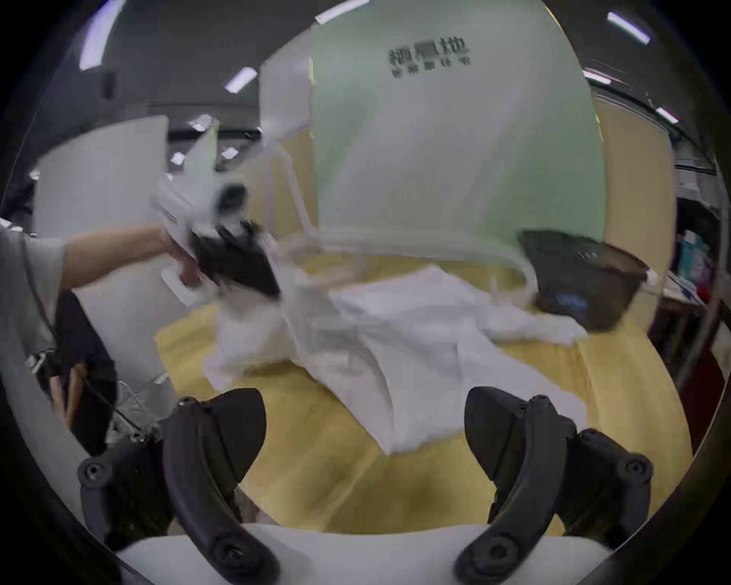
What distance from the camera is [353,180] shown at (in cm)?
80.2

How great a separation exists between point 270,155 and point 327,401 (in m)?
1.285

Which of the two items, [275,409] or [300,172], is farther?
[300,172]

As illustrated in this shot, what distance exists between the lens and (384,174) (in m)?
0.726

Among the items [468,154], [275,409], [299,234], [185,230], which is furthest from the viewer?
[299,234]

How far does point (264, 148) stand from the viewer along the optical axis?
1.007 m

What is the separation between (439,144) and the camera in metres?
0.582

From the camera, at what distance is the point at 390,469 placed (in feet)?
0.528

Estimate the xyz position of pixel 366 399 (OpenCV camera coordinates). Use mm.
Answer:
(1, 126, 236)

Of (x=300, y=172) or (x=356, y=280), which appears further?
(x=300, y=172)

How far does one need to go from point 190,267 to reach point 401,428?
33.1 centimetres

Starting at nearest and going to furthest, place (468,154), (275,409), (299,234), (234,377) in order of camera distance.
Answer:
(275,409) < (234,377) < (468,154) < (299,234)

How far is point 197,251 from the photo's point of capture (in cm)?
17.8

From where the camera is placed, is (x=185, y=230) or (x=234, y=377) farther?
(x=234, y=377)

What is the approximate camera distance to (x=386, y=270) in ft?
2.241

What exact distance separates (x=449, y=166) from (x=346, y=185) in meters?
0.421

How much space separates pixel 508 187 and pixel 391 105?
50.9 centimetres

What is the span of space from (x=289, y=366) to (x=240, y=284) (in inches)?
6.40

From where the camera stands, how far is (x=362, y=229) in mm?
865

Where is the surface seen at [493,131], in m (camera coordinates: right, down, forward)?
(0.400, -0.504, 0.470)

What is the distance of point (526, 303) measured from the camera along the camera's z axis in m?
0.410

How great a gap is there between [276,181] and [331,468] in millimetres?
1269

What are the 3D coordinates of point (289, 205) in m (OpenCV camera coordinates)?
(-0.407, -0.466, 1.045)
